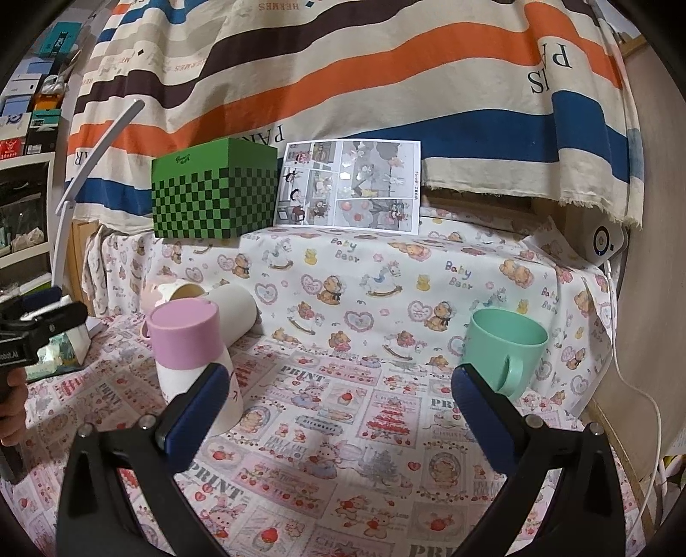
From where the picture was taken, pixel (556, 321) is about 235 mm away.
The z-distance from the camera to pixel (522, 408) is 217 mm.
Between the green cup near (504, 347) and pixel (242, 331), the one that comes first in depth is the green cup near (504, 347).
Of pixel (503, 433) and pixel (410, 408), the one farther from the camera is pixel (410, 408).
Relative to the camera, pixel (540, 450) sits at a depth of 46 mm.
